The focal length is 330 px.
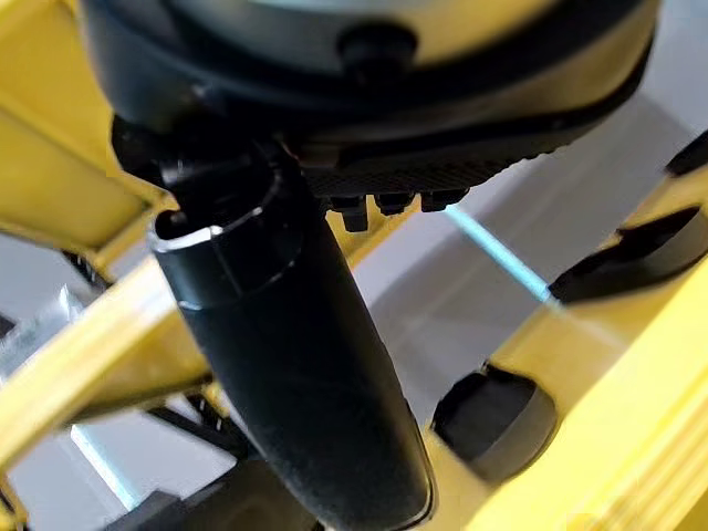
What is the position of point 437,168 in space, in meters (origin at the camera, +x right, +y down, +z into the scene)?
(0.017, -0.022, 0.066)

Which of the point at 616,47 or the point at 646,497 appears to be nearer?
the point at 616,47

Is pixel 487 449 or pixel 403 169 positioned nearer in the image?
pixel 403 169

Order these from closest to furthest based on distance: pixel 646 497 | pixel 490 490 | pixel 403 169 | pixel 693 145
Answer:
pixel 403 169 < pixel 646 497 < pixel 490 490 < pixel 693 145

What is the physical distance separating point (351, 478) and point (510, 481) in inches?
15.53

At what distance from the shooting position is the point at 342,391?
70mm

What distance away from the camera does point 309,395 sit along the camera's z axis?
6.9cm

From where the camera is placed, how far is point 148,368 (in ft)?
1.16

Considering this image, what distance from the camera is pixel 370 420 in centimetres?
7.5

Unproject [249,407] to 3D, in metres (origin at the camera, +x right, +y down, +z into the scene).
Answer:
(-0.022, 0.028, 0.070)

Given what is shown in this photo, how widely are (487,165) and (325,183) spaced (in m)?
0.03

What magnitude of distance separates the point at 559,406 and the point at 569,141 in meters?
0.46

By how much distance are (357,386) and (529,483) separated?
1.291 feet

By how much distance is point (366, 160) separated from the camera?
0.204 ft

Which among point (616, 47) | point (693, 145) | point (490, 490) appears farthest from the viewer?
point (693, 145)

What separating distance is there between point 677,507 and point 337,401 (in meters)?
0.35

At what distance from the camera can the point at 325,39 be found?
0.04m

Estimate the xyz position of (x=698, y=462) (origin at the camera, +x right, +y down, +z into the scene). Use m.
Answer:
(0.272, 0.147, 0.255)

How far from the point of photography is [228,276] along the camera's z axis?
57 mm

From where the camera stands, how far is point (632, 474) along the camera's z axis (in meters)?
0.27

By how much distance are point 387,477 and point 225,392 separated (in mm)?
45

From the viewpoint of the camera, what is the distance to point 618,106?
0.188ft

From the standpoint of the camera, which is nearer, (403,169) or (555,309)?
(403,169)
